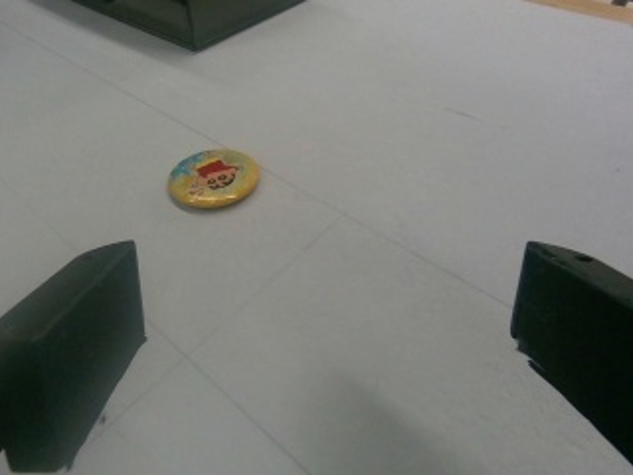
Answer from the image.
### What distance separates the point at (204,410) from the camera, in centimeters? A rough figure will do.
14 cm

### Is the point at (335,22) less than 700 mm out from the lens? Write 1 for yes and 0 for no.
1

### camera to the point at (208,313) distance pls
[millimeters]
161 mm

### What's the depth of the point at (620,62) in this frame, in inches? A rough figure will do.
12 in

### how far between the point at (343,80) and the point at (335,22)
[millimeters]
90 mm

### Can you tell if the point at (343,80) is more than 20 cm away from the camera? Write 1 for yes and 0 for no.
1

